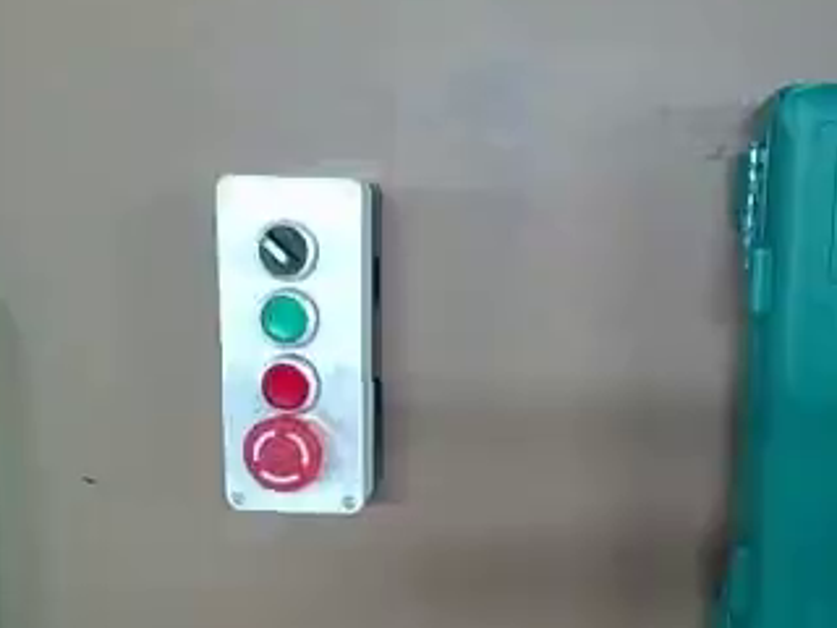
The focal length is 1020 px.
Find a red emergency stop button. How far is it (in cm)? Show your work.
Location: (281, 448)
Endpoints: (244, 452), (323, 452)
Size in pixels = 323 - 244 = 79 px
True size ≈ 3.8 cm
Depth = focal length × true size / size in pixels = 1020 × 3.8 / 79 = 49.1 cm
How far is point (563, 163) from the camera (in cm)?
54.8
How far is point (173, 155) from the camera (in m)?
0.550
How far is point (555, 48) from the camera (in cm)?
53.5
